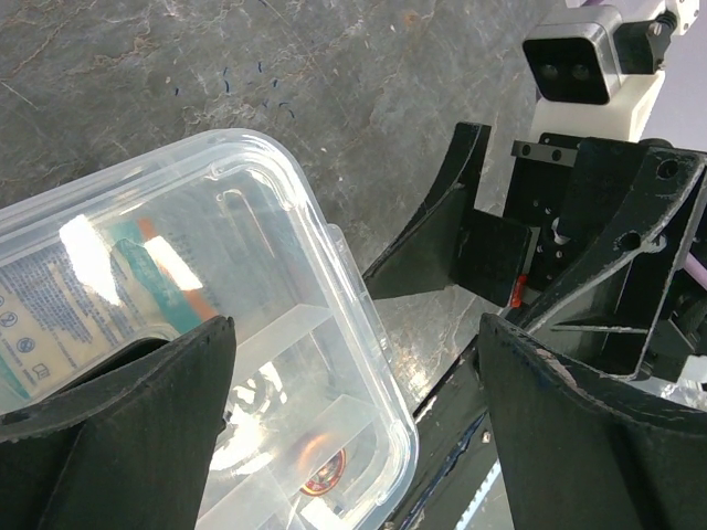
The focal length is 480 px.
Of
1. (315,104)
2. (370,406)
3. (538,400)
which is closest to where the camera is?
(538,400)

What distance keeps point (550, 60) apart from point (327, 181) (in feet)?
0.527

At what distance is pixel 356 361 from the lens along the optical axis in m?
0.195

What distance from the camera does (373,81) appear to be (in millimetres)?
362

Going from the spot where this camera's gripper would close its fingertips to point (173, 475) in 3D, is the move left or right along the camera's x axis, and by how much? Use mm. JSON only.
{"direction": "left", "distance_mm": 38}

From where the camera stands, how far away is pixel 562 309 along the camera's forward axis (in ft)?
0.641

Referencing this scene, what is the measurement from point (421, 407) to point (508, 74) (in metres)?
0.330

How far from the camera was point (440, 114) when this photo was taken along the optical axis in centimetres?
40.8

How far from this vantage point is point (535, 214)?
10.59 inches

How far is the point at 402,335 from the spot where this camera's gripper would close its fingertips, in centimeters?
24.2

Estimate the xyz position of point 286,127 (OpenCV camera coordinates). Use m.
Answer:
(-0.044, -0.091, 0.317)

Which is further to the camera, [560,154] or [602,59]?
[560,154]

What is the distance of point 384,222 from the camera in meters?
0.372

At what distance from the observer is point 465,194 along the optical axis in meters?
0.277

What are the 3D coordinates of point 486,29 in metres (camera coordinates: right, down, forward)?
(0.126, -0.222, 0.447)

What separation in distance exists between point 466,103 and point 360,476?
34.4 cm

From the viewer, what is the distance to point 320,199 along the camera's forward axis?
1.097 ft

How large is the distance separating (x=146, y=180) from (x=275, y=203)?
45 mm

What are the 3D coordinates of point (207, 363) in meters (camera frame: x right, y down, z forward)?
(-0.038, 0.026, 0.124)

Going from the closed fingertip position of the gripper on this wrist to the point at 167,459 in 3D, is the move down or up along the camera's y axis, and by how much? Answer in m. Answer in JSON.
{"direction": "down", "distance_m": 0.021}

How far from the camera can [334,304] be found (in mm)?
186

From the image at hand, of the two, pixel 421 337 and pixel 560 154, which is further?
pixel 421 337

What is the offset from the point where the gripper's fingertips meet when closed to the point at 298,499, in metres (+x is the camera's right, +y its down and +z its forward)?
(-0.020, 0.070, 0.030)

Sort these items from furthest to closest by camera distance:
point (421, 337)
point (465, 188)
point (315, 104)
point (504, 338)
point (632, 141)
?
point (421, 337)
point (315, 104)
point (465, 188)
point (632, 141)
point (504, 338)

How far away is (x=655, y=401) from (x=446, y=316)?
337 mm

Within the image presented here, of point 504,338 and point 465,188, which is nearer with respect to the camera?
point 504,338

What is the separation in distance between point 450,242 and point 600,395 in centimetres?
20.1
